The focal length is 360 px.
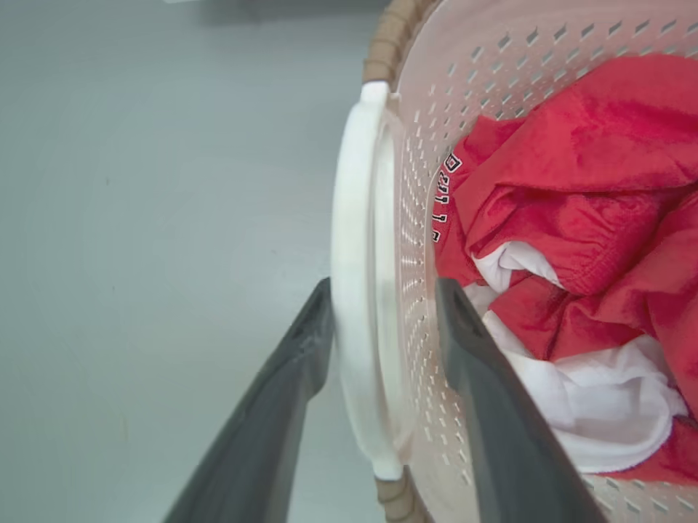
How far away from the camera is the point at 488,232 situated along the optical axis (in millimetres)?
185

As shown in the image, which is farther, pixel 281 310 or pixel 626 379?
pixel 281 310

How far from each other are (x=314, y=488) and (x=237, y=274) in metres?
0.17

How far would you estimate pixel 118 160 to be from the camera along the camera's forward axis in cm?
28.0

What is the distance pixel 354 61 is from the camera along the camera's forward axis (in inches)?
10.25

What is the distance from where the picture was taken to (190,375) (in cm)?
27.0

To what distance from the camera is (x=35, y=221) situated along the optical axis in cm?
28.7

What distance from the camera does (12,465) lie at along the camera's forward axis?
28.6 cm

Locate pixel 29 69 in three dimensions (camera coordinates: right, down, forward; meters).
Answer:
(-0.248, -0.150, 0.289)

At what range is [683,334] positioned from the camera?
0.425 feet

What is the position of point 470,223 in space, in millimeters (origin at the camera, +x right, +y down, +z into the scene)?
(67, -21, 193)

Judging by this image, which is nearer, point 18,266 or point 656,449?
point 656,449

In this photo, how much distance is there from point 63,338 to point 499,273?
321mm

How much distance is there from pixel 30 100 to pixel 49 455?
0.911ft

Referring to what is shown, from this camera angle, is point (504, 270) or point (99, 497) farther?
point (99, 497)

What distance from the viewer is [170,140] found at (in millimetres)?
276

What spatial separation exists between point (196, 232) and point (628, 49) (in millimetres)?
281

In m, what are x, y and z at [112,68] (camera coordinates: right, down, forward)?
(-0.178, -0.145, 0.282)

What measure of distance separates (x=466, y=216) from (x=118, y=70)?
0.918 feet

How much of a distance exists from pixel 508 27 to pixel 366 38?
5.32 inches

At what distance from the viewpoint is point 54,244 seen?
0.28m
